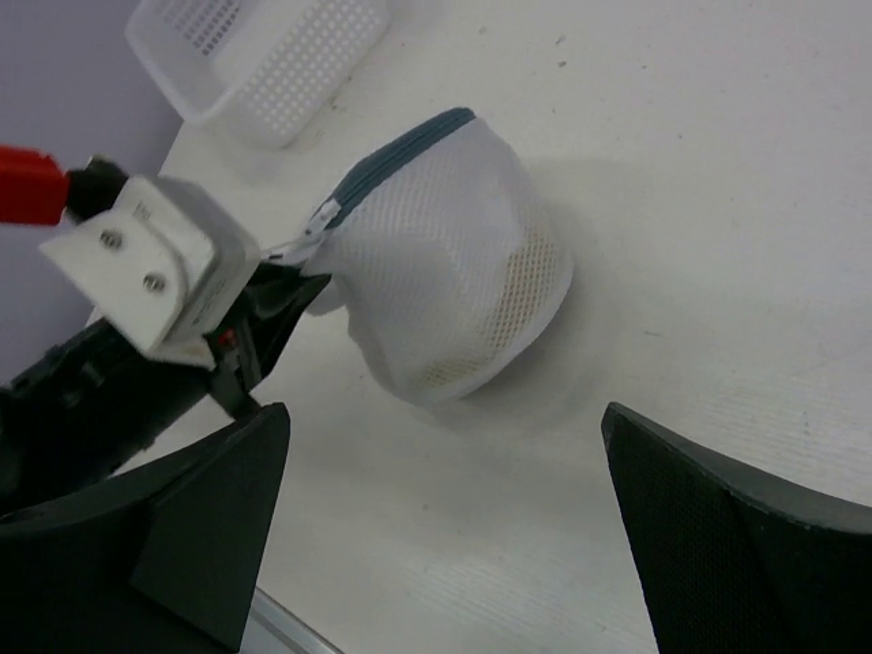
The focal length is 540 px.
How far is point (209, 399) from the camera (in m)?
0.54
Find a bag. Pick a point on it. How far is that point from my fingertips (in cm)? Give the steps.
Where the fingertips would meet: at (434, 409), depth ≈ 14.9 cm
Bag: at (450, 286), depth ≈ 29.4 cm
Forward = object depth − fingertip depth = 29.4 − 14.9 = 14.5 cm
Right of the fingertips ≈ 0.7 cm
Down from the fingertips ≈ -4.9 cm
Distance = √(forward² + right² + down²) = √(14.5² + 0.7² + (-4.9)²) = 15.3 cm
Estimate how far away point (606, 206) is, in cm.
38.5
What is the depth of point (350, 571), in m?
0.40
